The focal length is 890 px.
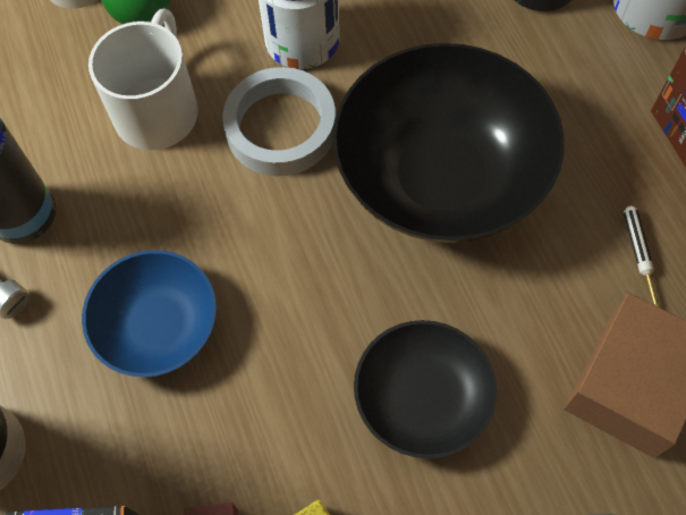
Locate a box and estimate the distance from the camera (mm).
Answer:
[643, 376], 655 mm

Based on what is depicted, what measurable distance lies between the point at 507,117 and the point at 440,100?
61 millimetres

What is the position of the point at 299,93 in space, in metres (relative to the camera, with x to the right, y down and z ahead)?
(-0.040, -0.151, 0.818)

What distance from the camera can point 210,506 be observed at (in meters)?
0.637

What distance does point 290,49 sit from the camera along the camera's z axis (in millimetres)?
803

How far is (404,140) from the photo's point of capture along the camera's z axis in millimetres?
795

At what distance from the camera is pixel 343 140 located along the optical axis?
2.454 feet

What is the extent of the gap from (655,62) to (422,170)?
0.246 m

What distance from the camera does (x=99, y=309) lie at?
72.0cm

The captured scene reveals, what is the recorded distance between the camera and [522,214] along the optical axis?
700 mm

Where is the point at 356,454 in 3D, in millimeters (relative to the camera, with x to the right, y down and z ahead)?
(10, 152, 686)

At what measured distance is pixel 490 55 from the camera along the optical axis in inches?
30.07

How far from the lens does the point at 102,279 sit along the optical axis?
0.720 metres
